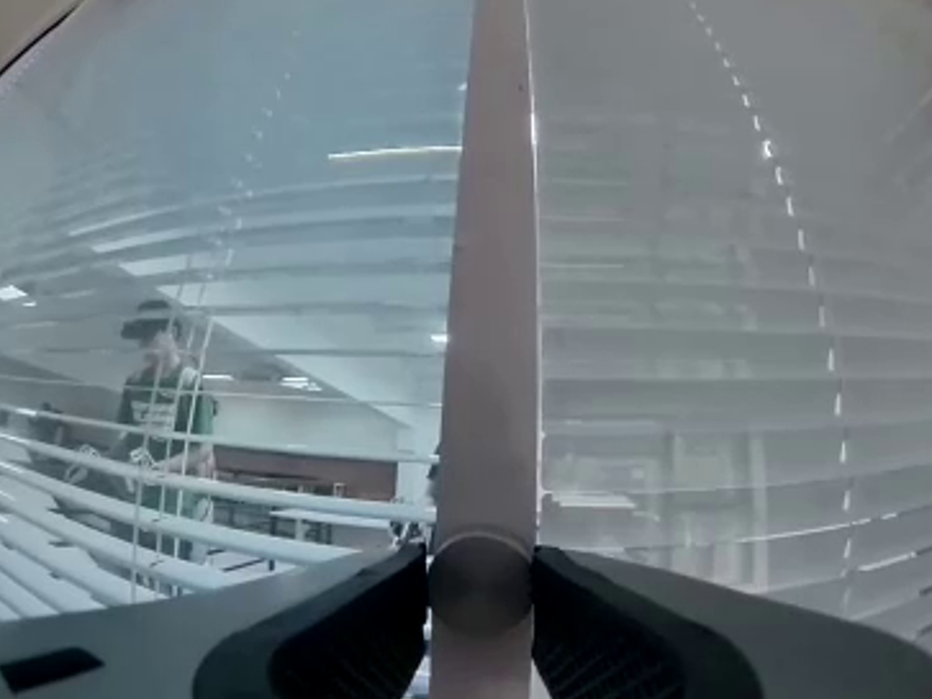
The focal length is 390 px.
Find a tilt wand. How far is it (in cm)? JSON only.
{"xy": [489, 343], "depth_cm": 12.2}
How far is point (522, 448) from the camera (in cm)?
11.4
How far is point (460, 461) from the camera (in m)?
0.115
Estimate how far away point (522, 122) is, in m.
0.145
